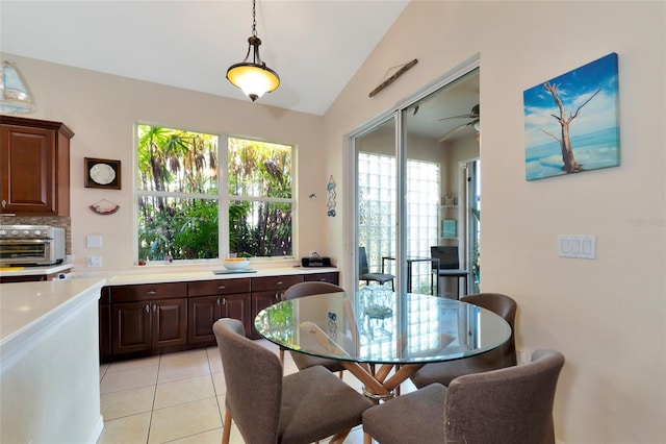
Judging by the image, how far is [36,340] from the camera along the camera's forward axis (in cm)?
116

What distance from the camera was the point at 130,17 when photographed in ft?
9.22

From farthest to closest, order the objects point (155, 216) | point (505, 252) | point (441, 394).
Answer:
point (155, 216) → point (505, 252) → point (441, 394)

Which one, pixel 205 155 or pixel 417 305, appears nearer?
pixel 417 305

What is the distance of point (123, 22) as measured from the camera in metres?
2.85

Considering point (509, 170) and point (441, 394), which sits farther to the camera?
point (509, 170)

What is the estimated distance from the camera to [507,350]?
1.76 metres

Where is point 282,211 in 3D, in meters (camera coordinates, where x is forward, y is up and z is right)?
(4.34, 0.16, -0.72)

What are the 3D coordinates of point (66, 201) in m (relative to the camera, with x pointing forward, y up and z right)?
(3.05, 0.20, -2.69)

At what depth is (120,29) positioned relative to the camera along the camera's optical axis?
2.91m

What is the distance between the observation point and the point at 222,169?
12.9 ft

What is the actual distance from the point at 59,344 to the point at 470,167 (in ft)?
10.1

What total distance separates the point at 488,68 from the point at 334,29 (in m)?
1.71

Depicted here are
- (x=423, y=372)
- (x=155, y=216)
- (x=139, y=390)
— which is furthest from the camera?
(x=155, y=216)

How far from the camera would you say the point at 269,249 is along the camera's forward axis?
14.0 ft

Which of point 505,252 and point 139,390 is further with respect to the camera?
point 139,390

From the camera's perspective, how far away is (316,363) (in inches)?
71.1

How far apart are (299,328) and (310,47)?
117 inches

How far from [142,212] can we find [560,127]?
4.01 m

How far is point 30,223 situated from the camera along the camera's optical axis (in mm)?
3047

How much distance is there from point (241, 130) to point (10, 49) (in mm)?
2243

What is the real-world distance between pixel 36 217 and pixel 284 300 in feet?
9.08

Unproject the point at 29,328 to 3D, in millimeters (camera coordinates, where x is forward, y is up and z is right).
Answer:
(1034, -364, -1035)
